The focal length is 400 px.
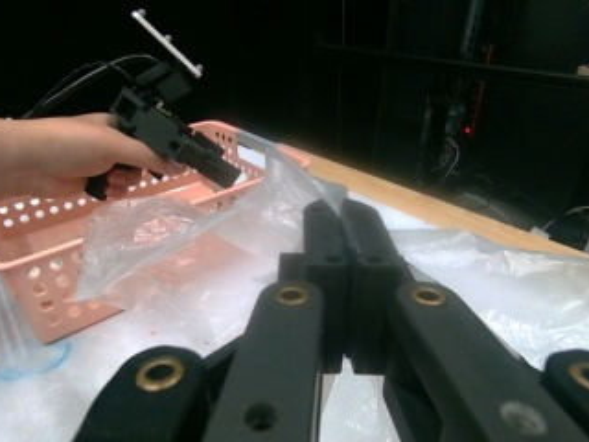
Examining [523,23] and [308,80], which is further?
[523,23]

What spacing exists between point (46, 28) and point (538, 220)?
70.69 inches

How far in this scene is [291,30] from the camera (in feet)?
4.322

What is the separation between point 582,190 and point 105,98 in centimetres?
162.9

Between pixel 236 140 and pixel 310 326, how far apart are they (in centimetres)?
46.8

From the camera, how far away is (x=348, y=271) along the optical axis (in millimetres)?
83

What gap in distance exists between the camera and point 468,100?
1.882 m

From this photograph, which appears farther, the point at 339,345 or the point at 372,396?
the point at 372,396

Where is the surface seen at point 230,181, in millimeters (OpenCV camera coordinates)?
(-60, -38, 384)

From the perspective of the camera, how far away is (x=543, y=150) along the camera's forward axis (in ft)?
5.222

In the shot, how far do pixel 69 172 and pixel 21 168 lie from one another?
0.034m

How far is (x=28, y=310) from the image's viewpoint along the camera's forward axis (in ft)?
0.950

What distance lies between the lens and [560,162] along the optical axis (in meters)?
1.534

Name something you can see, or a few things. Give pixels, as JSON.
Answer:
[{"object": "clear plastic bag", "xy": [505, 277]}]

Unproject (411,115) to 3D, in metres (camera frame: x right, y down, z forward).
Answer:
(0.485, -0.439, 1.644)

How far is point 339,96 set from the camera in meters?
1.483

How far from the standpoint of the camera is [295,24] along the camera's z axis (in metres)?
1.317

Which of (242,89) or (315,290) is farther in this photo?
(242,89)
